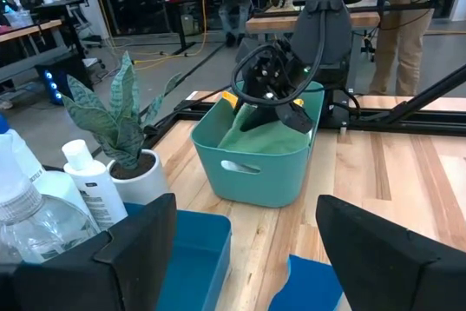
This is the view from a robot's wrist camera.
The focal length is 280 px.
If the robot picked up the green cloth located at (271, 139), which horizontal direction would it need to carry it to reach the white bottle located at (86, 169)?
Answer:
left
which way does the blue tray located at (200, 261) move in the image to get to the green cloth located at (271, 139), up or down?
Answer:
up
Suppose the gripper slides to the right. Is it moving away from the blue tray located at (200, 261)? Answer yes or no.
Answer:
yes
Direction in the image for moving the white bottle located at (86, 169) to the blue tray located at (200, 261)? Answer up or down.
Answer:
down
